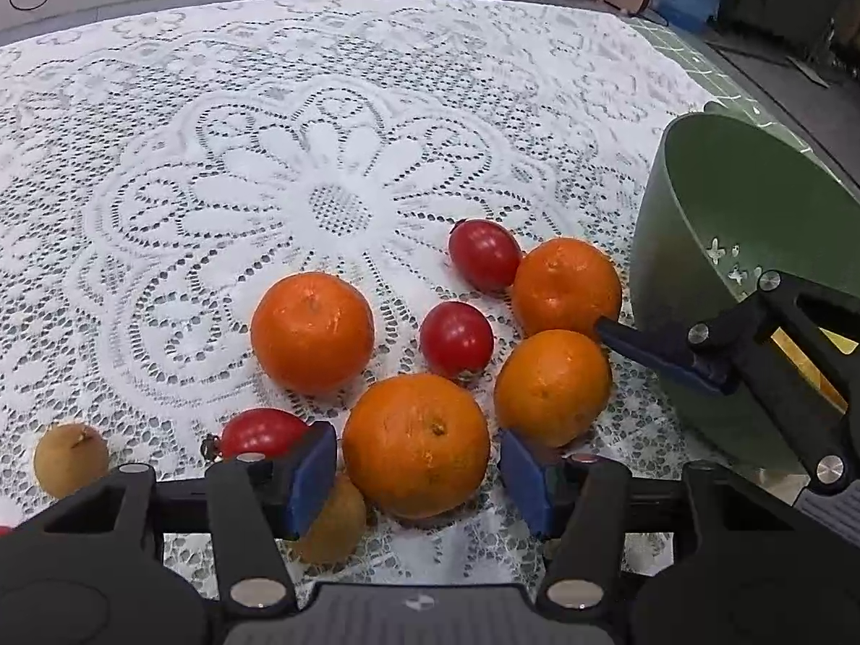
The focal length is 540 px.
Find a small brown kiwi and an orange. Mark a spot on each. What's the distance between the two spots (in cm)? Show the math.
Small brown kiwi: pixel (72, 456), depth ≈ 14.2 cm
Orange: pixel (414, 433), depth ≈ 15.6 cm
Difference across the image ≈ 11.0 cm
Depth difference = 15.6 - 14.2 = 1.4 cm
Straight-line distance = √(difference across the image² + depth difference²) = √(11.0² + 1.4²) = 11.1 cm
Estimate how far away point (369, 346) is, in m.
0.19
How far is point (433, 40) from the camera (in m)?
0.40
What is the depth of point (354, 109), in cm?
31.6
